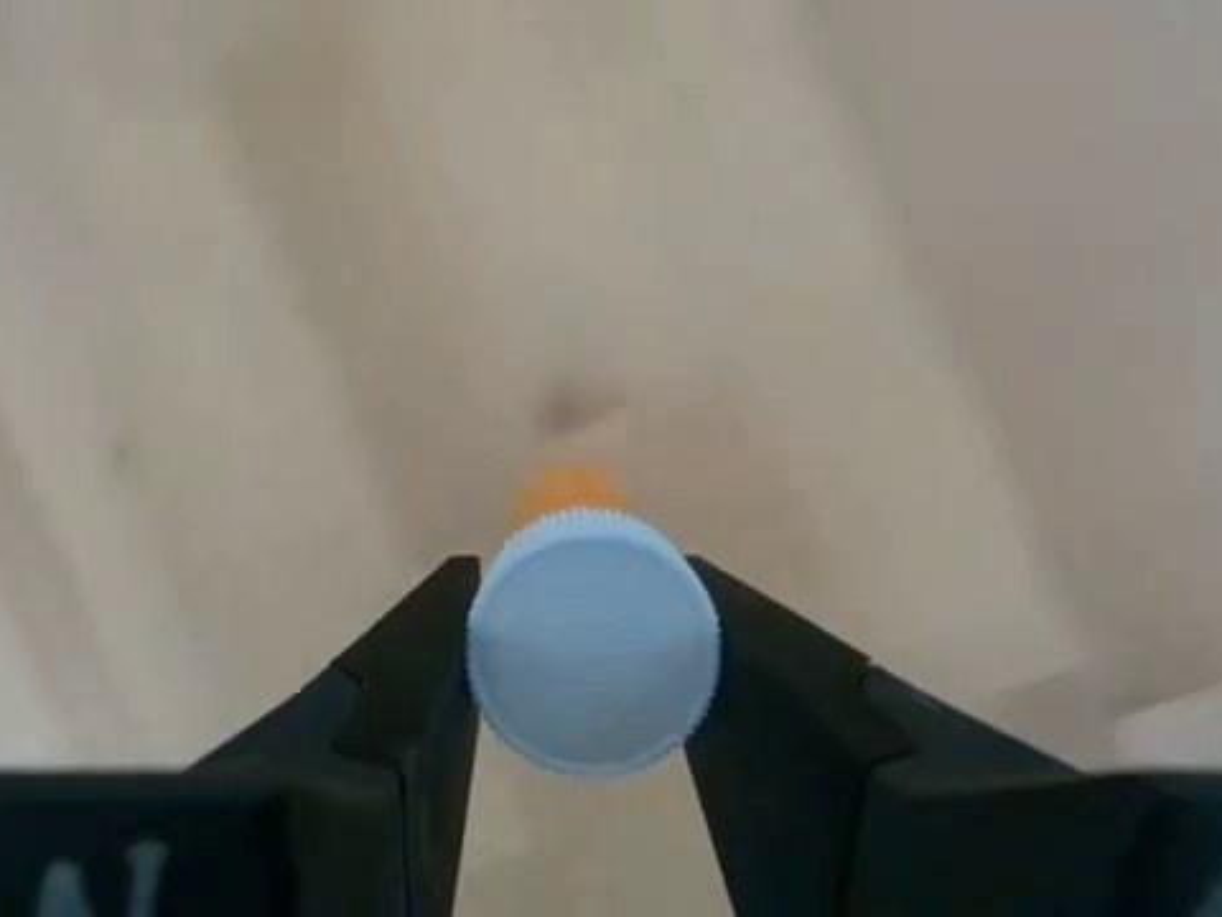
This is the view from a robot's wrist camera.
Input: How wide is the white cap where the fingers would close on it in mm?
Output: About 24 mm.
